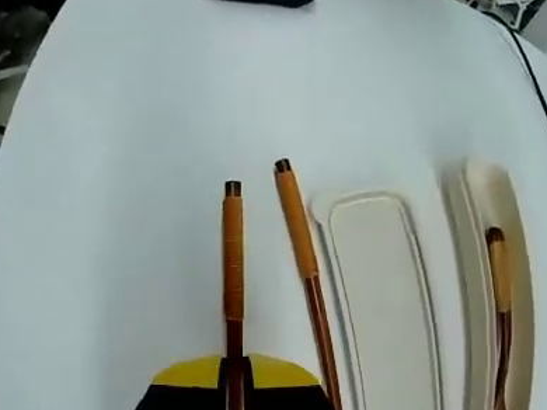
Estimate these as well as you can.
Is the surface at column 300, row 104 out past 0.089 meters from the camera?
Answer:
yes
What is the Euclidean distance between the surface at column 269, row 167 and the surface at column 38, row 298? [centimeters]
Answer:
14.5 centimeters
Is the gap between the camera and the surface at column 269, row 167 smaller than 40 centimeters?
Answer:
yes
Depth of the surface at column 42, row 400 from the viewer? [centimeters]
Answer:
9.6 centimeters
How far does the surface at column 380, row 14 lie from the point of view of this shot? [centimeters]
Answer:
23.1 centimeters
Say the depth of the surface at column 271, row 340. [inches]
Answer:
5.1 inches
